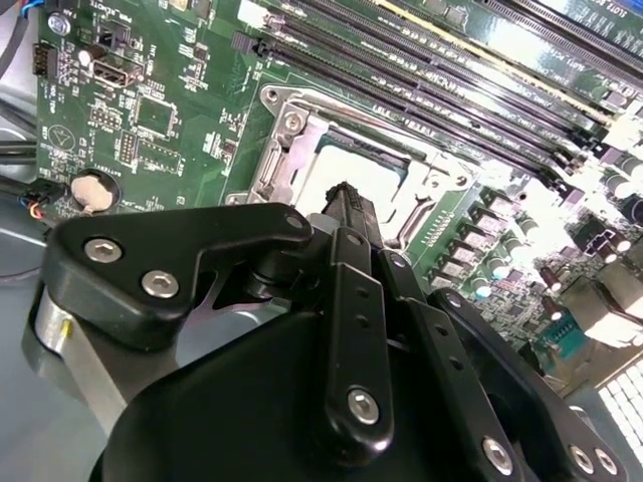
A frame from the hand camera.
Q1. how about the point at x=610, y=321, is it farther than 10 inches from the camera
(yes/no)
A1. No

Q2. How much distance separates the camera from the point at x=590, y=123? [inches] A rough figure will do.
A2. 6 inches

Q3. Camera-to-point at x=239, y=346 range? [inches] A rough figure will do.
A3. 3 inches

Q4. How far away does the point at x=202, y=225 sit from the point where this was shot? [inches] A rough figure will do.
A4. 4 inches

Q5. What's the camera depth reading for the point at x=376, y=236? [inches] A rough figure will do.
A5. 6 inches

Q6. How far are the point at x=590, y=123 and the point at x=207, y=101 from each other? [inches] A rough figure will do.
A6. 6 inches

